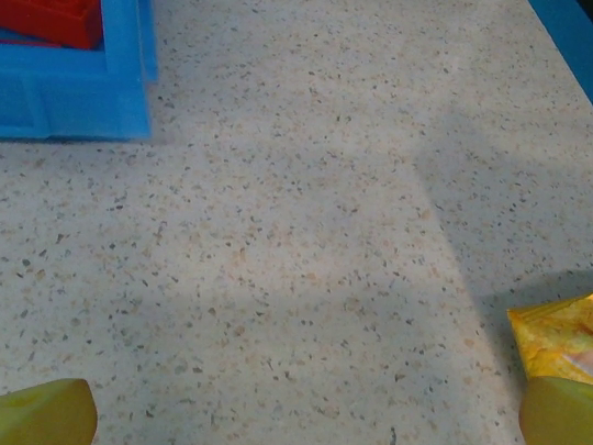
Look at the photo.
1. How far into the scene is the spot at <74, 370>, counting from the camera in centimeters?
15.5
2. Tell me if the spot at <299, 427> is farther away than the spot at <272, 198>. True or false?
False.
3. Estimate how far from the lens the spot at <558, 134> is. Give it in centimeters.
28.6
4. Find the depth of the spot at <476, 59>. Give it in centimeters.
31.5
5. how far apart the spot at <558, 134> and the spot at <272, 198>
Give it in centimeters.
20.5
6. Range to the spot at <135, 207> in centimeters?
19.7
